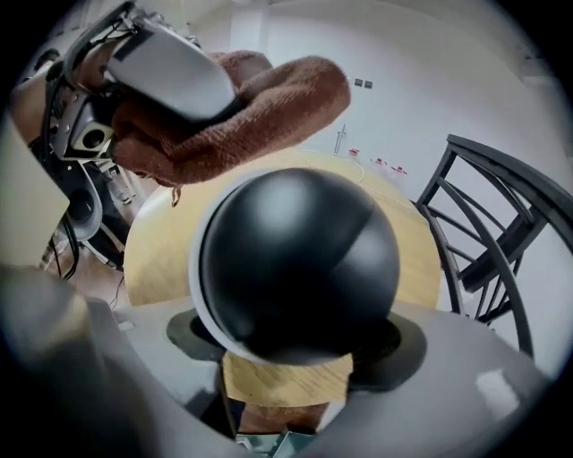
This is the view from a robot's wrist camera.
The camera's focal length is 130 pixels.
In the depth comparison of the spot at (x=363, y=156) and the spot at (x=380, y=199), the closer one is the spot at (x=380, y=199).
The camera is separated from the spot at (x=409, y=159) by 1358 mm.
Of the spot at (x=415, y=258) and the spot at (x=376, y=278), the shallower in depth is the spot at (x=376, y=278).
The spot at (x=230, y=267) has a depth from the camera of 70 mm.
